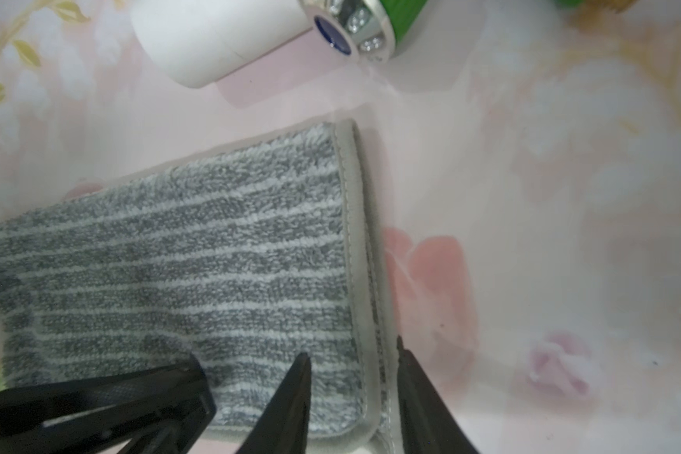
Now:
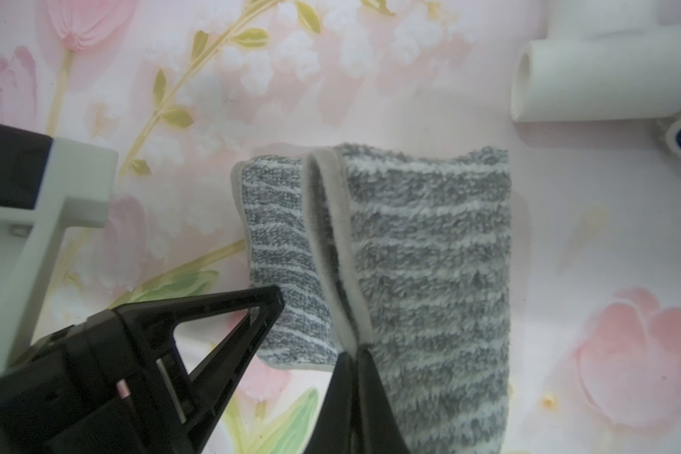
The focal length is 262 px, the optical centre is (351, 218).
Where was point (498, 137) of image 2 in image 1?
[211, 110]
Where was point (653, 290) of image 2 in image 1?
[401, 226]
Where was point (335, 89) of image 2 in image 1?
[69, 118]
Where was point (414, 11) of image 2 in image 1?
[104, 6]
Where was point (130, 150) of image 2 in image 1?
out of view
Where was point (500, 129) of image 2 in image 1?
[210, 100]
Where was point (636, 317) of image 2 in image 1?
[394, 263]
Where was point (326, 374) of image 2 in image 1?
hidden
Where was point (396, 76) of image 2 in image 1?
[110, 82]
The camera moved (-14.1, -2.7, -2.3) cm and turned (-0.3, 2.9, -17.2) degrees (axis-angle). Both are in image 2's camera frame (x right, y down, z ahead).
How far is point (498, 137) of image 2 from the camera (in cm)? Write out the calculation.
Match in image 1: (211, 110)
Lens distortion: small, but non-square pixels can throw off triangulation
Estimated depth ≈ 14.9 cm
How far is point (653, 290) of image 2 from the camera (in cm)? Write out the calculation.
Match in image 1: (401, 226)
Lens distortion: small
Corrected for the turn = (401, 226) rotated by (0.3, -2.9, 17.2) degrees = (383, 237)
Parallax in x = 383 - 653 = -270 px
Pixels from centre = 383 - 351 = 32 px
Depth = (focal length × move right - pixels from centre × move ahead) / parallax = (262 × (-14.1) - 32 × (-2.3)) / (-270) = (-3694.2 - (-73.6)) / (-270) = -3620.6 / (-270) = 13.4 cm
